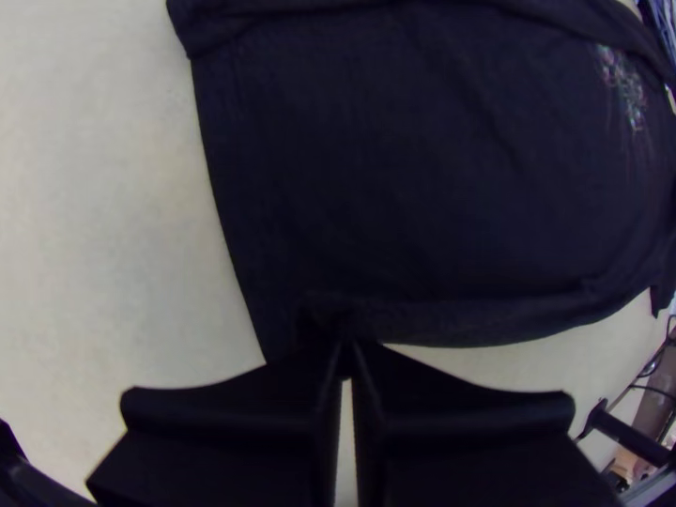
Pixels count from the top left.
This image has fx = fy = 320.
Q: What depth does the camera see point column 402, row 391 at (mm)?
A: 53 millimeters
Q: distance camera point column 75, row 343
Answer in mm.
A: 134 millimeters
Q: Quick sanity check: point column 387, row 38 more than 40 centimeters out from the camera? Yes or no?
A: no
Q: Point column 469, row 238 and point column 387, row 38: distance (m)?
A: 0.129 meters
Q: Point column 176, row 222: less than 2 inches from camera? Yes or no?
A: no
